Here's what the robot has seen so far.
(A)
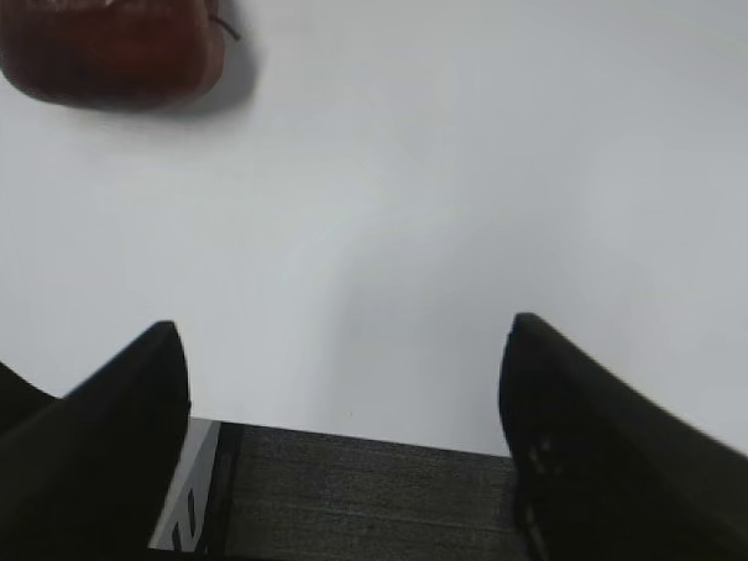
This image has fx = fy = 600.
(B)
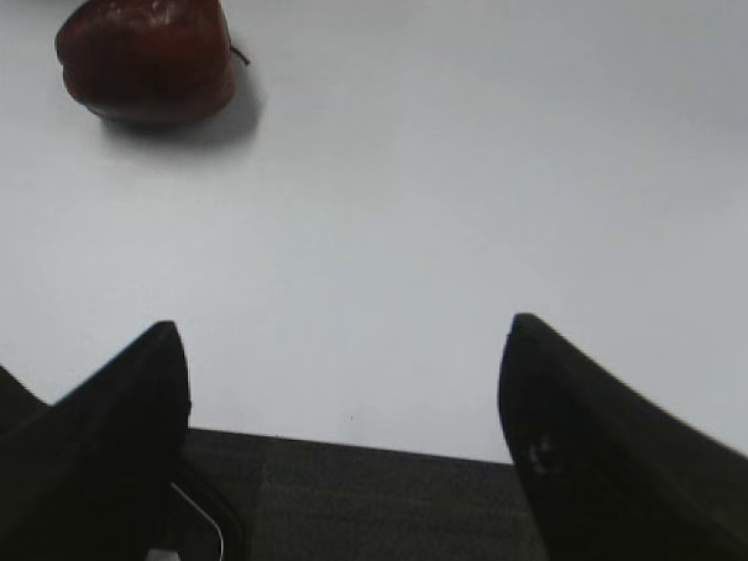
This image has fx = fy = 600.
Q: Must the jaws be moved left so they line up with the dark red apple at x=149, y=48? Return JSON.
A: {"value": true}
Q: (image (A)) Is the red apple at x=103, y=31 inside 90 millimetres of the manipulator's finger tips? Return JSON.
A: {"value": false}
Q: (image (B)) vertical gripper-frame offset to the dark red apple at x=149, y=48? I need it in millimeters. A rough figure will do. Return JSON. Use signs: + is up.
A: {"up_mm": 40}
